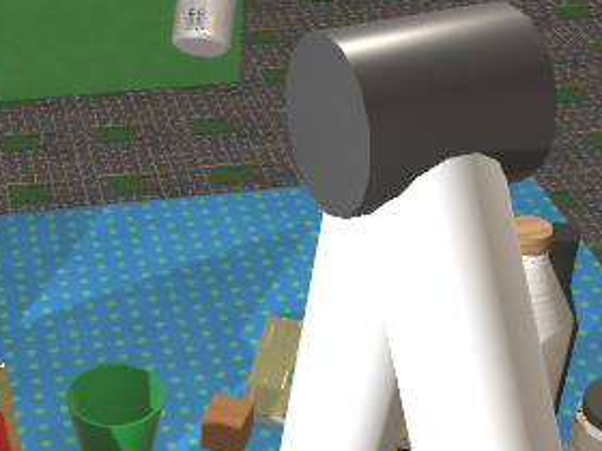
(1) Could you check which is nearer to the camera, the block at 226,426 or the spot at pixel 452,155?
Solution: It's the spot at pixel 452,155.
(2) I want the one farther from the camera, the spot at pixel 379,61 or the spot at pixel 312,368.
Solution: The spot at pixel 312,368 is farther.
(3) Work out how far the spot at pixel 119,404 is from the block at 226,426. Give it in inches. Roughly is fine.
Solution: Roughly 4 inches.
(4) From the spot at pixel 452,155, how far is the spot at pixel 379,61 in inches? Roughly is fine.
Solution: Straight line: 2 inches.
(5) How far away does the spot at pixel 119,404 sit from the point where this was shot in inches? Roughly is fine.
Solution: About 47 inches from the camera.
(6) Measured from the camera, is the spot at pixel 478,325 farther than the spot at pixel 50,170? Reply YES or NO.
Solution: NO
(7) In this picture, how far from the camera is the spot at pixel 392,26 in inches? Roughly is fine.
Solution: Close to 22 inches.
(8) Quick check: how far is the spot at pixel 312,368 from the spot at pixel 478,325 in inches? Roughly is fine.
Solution: It's about 6 inches.
